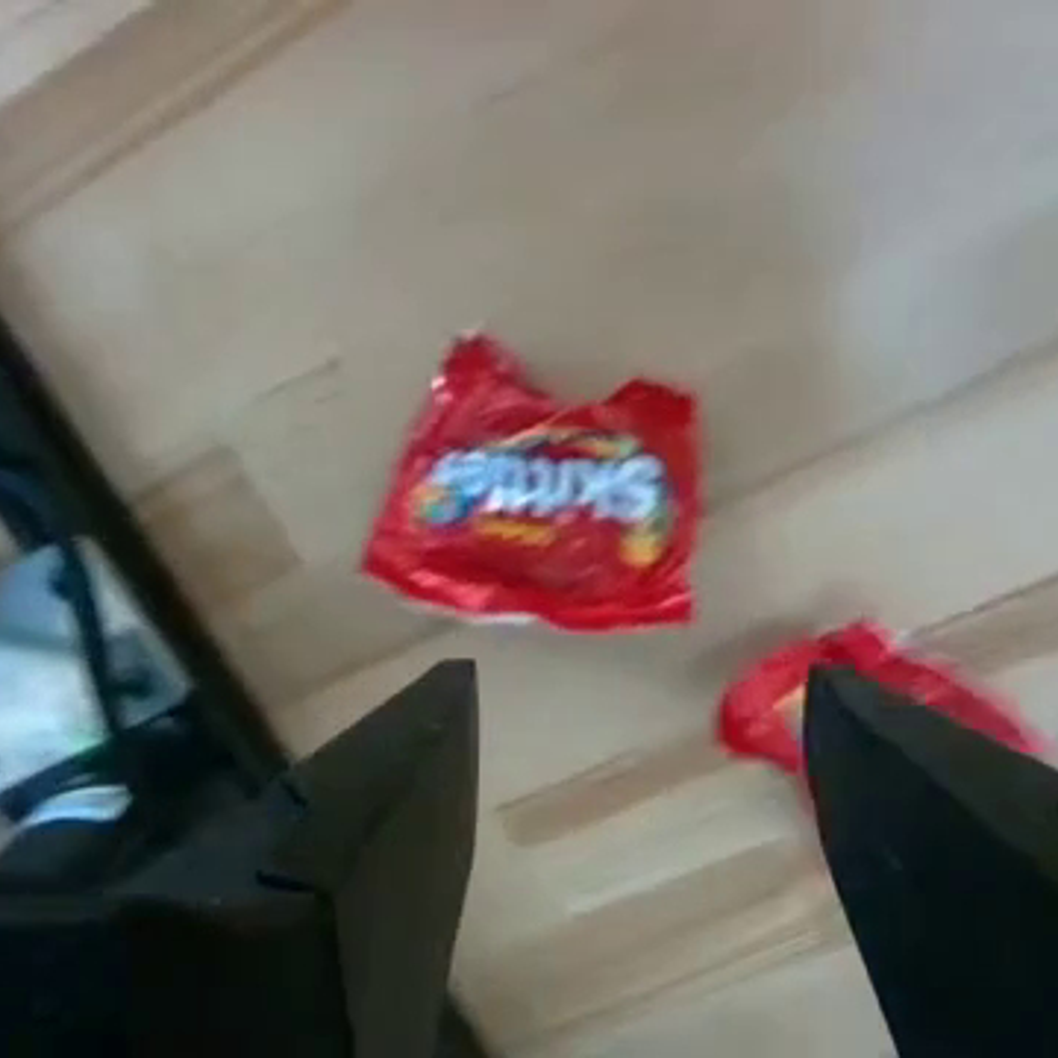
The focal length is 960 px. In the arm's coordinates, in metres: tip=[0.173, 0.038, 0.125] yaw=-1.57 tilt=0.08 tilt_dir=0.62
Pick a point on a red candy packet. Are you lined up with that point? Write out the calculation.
Red candy packet: at (539, 512)
Going straight down, the gripper lands at: (626, 482)
Error right in the image ≈ -0.020 m
Error up in the image ≈ -0.008 m
Image right, in the arm's axes = (cos(yaw), sin(yaw)) = (cos(-1.57), sin(-1.57)) = (0.001, -1.000)
Image up, in the arm's axes = (-sin(yaw), cos(yaw)) = (1.000, 0.001)
Move = error right × image right + error up × image up = -0.020 × (0.001, -1.000) + (-0.008) × (1.000, 0.001) = (-0.008, 0.020) m
Target = tip + move = (0.173, 0.038) + (-0.008, 0.020) = (0.165, 0.058) m
Distance to move = √((-0.008)² + 0.020²) = 0.022 m
Lined up (within 0.02 m)? 0.022 ≥ 0.02, so no
